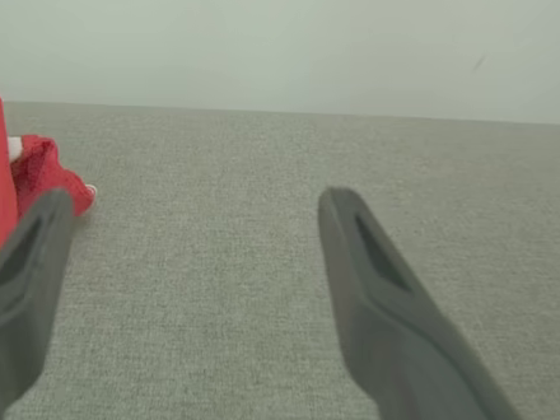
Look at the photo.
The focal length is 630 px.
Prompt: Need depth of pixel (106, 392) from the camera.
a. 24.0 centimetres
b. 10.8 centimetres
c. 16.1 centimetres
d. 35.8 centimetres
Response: a

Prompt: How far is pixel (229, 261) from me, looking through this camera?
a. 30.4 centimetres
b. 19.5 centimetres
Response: a

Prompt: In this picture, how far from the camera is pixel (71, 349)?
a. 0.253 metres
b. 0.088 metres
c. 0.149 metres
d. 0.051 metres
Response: a

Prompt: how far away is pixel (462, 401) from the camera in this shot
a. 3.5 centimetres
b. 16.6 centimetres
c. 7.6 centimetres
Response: c

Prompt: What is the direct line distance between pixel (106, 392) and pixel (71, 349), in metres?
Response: 0.026 metres

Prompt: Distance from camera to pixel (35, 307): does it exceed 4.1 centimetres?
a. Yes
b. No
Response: a

